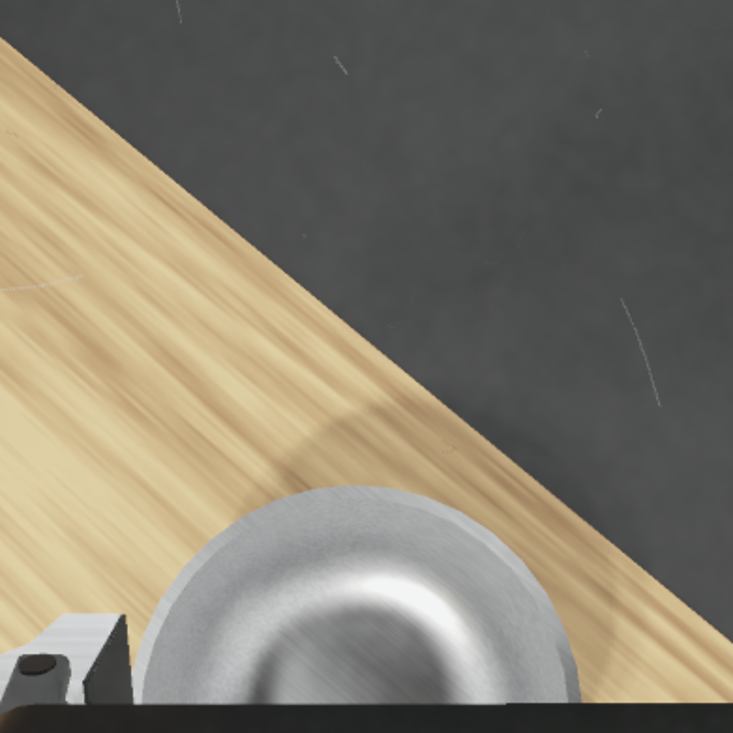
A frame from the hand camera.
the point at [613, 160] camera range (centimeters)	26
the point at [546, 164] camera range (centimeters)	26
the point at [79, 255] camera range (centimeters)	26
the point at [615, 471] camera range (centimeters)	24
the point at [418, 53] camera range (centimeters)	27
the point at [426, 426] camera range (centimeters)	24
